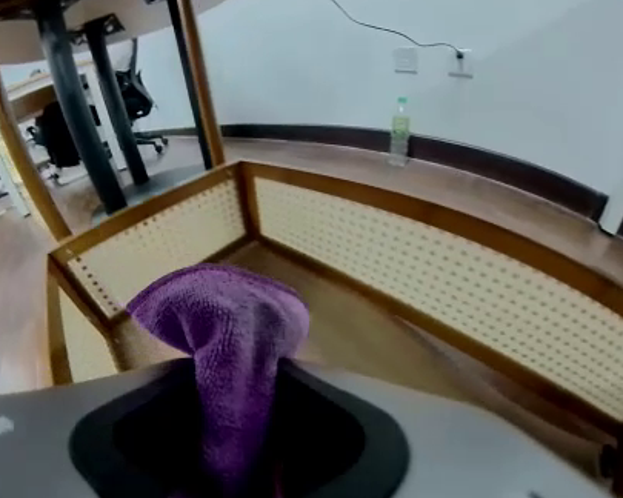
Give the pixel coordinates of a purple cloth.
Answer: (x=219, y=314)
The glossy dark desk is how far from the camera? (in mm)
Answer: Not in view.
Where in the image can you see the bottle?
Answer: (x=400, y=129)
